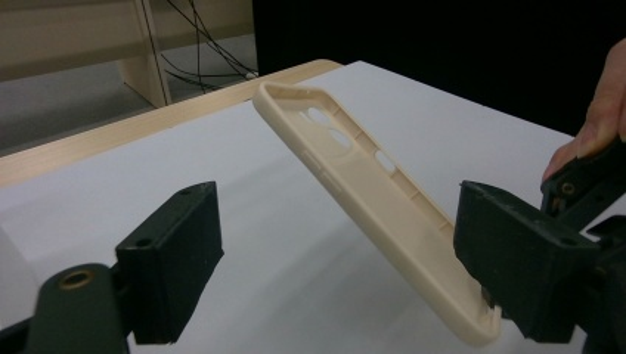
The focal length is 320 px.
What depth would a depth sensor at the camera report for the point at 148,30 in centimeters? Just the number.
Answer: 147.1
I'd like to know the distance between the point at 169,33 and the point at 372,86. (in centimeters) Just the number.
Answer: 139.7
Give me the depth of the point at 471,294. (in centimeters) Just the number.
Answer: 16.4
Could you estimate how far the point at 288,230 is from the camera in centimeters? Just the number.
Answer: 29.0
